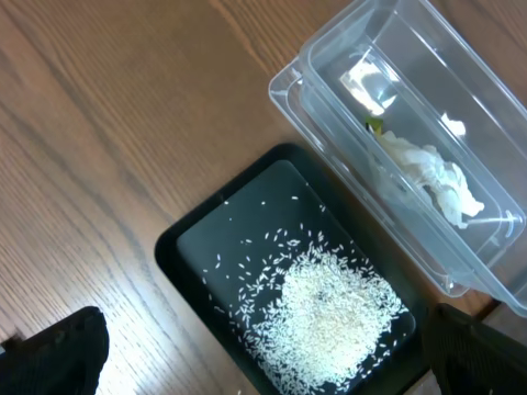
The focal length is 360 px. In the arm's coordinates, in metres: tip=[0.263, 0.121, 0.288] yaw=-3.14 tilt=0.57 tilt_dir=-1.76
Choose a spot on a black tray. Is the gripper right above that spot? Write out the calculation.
Black tray: at (280, 195)
Where the gripper would land: (228, 257)
Offset right in the image ≈ 0.056 m
Offset up in the image ≈ 0.069 m
Image right, in the arm's axes = (cos(yaw), sin(yaw)) = (cos(-3.14), sin(-3.14)) = (-1.000, -0.002)
Image up, in the arm's axes = (-sin(yaw), cos(yaw)) = (0.002, -1.000)
Move = offset right × image right + offset up × image up = 0.056 × (-1.000, -0.002) + 0.069 × (0.002, -1.000) = (-0.056, -0.069) m
New position = tip + move = (0.263, 0.121) + (-0.056, -0.069) = (0.207, 0.052) m
Length of the move = √((-0.056)² + (-0.069)²) = 0.089 m
Lined up (within 0.02 m)? 0.089 ≥ 0.02, so no
